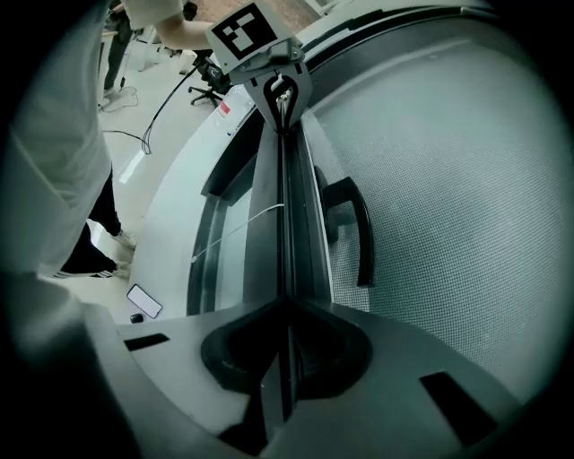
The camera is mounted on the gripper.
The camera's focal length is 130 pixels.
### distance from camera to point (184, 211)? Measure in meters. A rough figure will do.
Approximately 0.65 meters

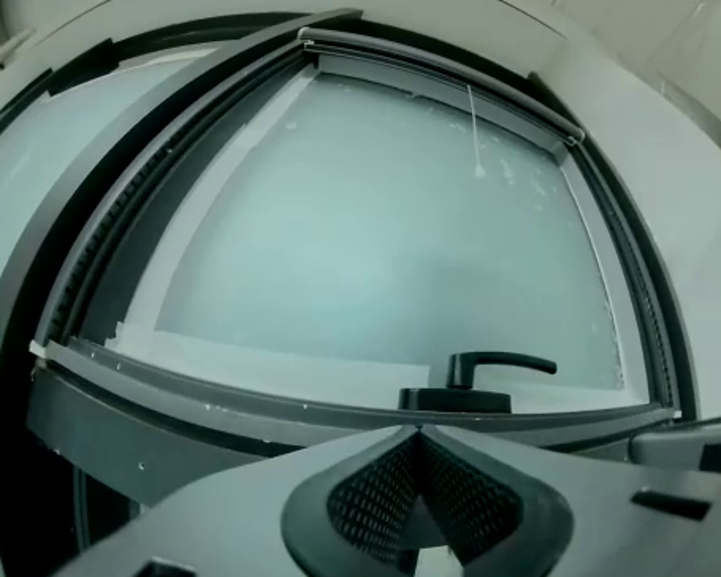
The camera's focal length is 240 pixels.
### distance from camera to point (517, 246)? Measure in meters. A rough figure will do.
Approximately 0.34 meters

